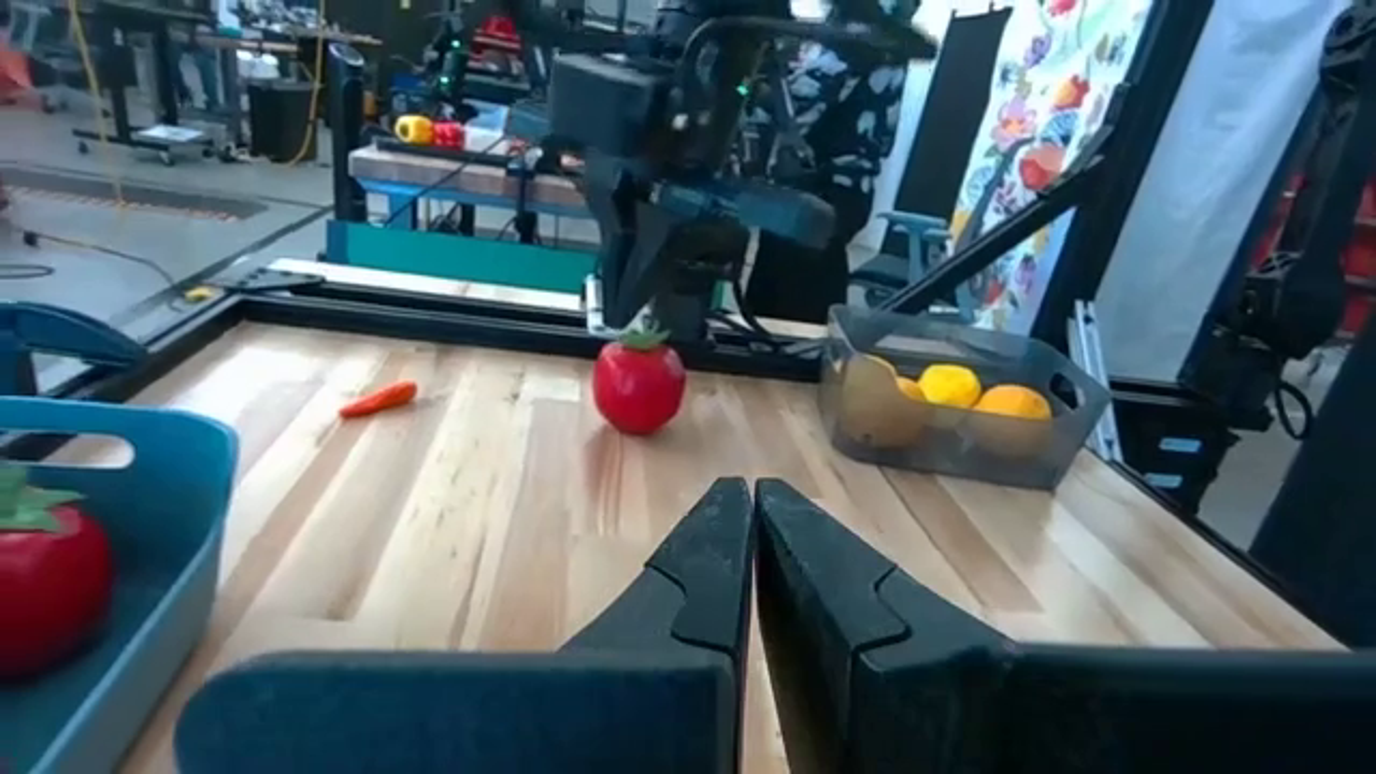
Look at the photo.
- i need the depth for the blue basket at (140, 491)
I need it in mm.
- 278 mm
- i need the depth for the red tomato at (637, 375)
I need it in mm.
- 485 mm
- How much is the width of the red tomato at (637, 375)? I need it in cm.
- 6.4 cm
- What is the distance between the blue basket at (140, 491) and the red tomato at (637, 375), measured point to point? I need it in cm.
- 28.2 cm
